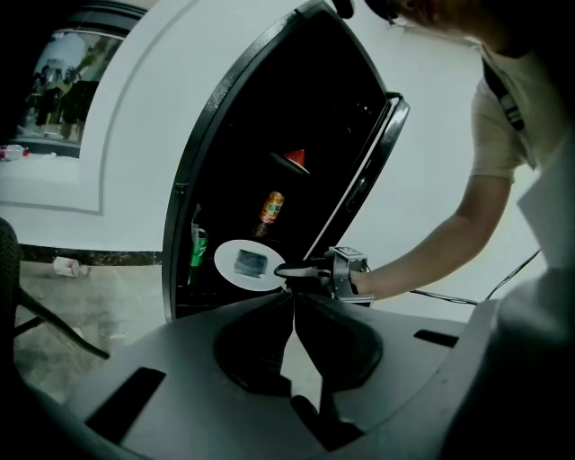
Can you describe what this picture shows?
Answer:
A wide-angle view past dark gripper jaws shows a person's arm reaching toward a white plate in an open black cabinet-like unit, with a can and a green bottle also inside.
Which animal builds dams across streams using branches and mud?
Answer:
The beaver builds dams from branches and mud.
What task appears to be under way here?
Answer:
Someone seems to be putting a white plate into the open black unit or taking it out.
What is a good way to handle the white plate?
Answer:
Grip it firmly by the rim and keep it level so that whatever is on it doesn't slide off.
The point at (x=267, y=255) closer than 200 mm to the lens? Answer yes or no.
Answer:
No
